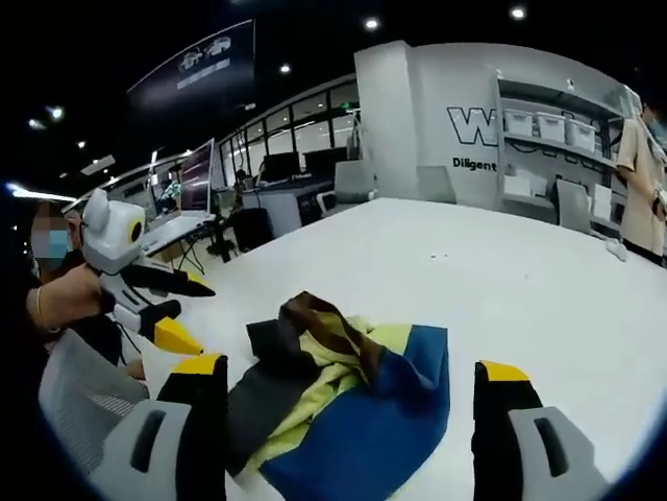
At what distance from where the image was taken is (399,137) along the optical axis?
2.117 metres

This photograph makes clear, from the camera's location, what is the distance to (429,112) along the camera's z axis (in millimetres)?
1799

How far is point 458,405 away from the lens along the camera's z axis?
0.583 ft

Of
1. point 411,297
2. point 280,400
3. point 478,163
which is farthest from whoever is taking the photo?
point 478,163

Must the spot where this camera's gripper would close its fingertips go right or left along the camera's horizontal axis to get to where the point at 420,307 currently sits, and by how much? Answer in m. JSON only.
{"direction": "right", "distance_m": 0.113}

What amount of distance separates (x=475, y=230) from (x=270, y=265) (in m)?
0.667

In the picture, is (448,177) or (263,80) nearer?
(448,177)

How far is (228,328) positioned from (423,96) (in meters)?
2.563

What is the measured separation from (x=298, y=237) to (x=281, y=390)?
0.625m

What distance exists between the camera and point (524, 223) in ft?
2.204

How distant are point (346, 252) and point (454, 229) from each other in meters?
0.385

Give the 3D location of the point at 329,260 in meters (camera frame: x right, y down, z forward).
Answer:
(-0.041, -0.002, 0.563)

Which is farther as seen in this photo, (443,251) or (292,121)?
(292,121)

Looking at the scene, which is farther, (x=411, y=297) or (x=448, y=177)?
(x=448, y=177)

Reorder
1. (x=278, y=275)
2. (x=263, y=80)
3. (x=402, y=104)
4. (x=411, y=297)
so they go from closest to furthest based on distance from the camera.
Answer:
(x=411, y=297) < (x=278, y=275) < (x=402, y=104) < (x=263, y=80)

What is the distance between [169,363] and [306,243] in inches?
21.06

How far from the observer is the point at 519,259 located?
1.422 feet

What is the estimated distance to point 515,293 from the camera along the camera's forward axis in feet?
1.067

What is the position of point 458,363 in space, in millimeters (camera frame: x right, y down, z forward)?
(142, 130, 231)

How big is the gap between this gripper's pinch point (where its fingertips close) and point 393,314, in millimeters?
225

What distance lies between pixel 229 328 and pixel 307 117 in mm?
4093

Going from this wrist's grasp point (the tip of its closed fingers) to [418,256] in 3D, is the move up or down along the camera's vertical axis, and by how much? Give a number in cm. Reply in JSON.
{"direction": "up", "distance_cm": 6.8}

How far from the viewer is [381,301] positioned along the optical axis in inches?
14.94

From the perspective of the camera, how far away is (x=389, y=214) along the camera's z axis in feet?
3.077

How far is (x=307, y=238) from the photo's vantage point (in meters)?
0.755

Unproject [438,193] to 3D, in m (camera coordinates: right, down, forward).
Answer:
(0.953, -0.697, 2.053)

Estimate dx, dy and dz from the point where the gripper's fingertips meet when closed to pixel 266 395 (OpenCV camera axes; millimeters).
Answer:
(-100, 94, 74)
